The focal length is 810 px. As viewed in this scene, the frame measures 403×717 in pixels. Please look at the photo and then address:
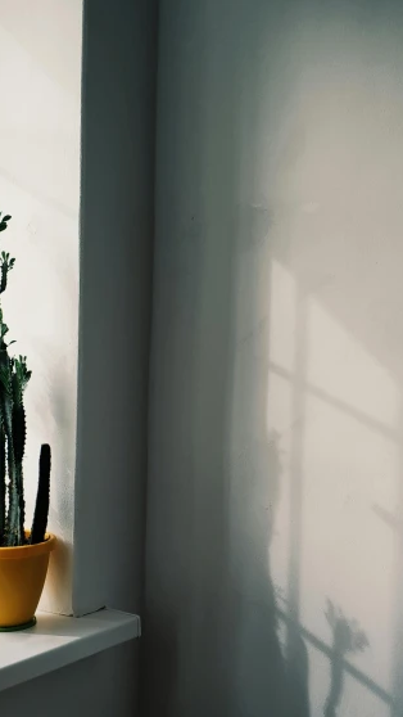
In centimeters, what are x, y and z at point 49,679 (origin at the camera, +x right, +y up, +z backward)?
(-33, -70, -175)

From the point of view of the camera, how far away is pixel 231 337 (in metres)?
1.90

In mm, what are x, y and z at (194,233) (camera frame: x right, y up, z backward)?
(-16, 298, -1961)

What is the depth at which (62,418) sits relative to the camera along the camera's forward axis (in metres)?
1.82

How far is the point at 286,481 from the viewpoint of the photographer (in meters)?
1.80

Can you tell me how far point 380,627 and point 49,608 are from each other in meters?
0.75

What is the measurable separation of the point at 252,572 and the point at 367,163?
3.09ft

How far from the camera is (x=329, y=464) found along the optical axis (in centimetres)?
174

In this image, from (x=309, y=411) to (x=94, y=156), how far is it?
0.75 metres

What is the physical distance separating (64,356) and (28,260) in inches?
9.8

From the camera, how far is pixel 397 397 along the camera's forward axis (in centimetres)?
165

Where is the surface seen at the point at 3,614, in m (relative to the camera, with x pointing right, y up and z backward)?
(-0.42, -0.54, -1.69)

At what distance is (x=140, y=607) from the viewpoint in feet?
6.60

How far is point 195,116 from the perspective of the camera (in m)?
1.97

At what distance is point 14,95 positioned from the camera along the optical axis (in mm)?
1917

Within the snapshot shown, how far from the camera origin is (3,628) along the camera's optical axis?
170cm

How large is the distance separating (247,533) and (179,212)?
2.58 ft

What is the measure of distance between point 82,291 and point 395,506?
82 cm
